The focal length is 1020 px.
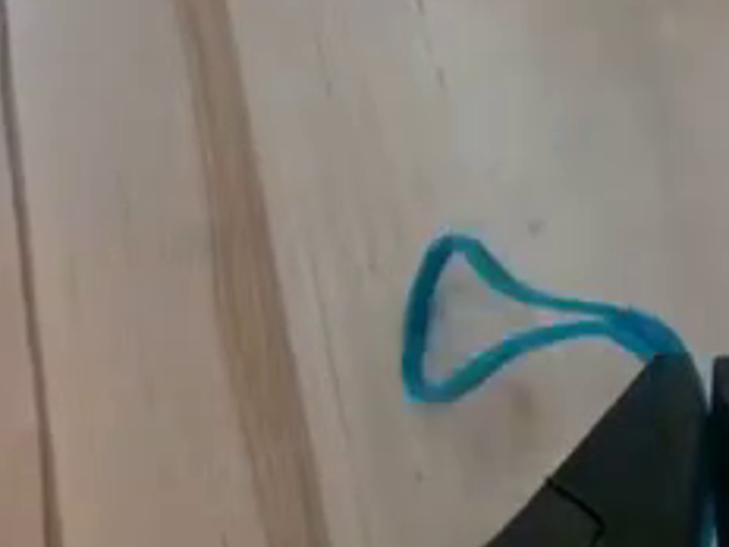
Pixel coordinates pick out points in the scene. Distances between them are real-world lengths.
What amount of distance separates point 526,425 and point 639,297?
0.089 feet

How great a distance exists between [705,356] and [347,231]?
6.5 cm

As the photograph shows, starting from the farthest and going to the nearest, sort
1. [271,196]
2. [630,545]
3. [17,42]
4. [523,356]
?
[17,42], [271,196], [523,356], [630,545]

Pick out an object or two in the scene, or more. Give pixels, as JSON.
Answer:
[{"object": "blue rubber band", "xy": [447, 328]}]

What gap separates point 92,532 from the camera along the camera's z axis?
181 mm

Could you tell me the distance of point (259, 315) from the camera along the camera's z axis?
0.18 m

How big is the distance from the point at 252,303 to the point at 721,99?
0.284 feet

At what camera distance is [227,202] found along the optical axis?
189 mm

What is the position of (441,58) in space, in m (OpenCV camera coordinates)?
(0.014, -0.038, 0.182)

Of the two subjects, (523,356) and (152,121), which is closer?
(523,356)

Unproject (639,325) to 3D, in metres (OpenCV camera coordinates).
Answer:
(0.043, 0.008, 0.158)

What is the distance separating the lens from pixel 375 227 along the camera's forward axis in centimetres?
17.8

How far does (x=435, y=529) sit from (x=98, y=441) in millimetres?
60

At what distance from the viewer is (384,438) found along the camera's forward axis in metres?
0.17

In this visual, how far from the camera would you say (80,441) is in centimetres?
18.6

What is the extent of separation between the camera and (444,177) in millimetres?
176

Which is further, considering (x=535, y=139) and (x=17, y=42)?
(x=17, y=42)

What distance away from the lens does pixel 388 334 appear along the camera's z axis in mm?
172
